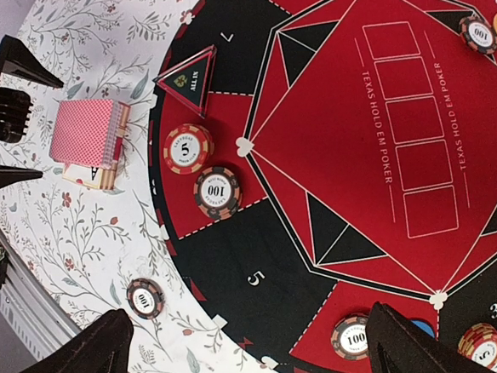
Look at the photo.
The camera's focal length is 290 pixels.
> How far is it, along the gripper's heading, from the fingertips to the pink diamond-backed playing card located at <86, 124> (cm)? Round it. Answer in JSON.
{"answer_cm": 19}
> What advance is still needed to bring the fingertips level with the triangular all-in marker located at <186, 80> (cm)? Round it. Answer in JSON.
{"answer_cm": 21}
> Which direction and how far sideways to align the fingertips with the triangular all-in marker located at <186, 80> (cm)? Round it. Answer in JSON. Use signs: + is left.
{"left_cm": 5}
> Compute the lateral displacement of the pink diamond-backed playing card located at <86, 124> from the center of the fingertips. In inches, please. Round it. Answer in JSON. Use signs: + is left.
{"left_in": 6}
